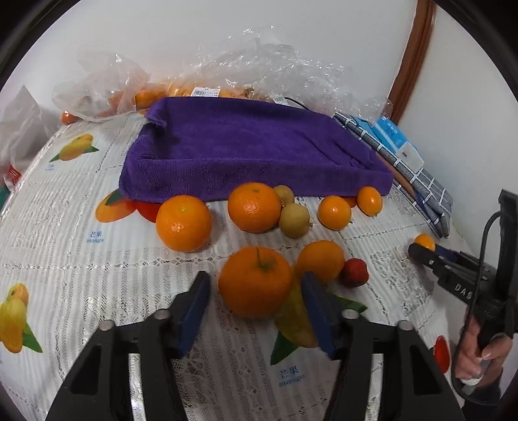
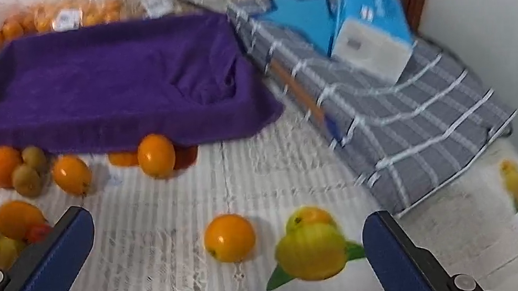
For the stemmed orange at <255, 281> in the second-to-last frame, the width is 4 cm.
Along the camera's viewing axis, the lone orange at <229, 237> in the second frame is 20 cm out.
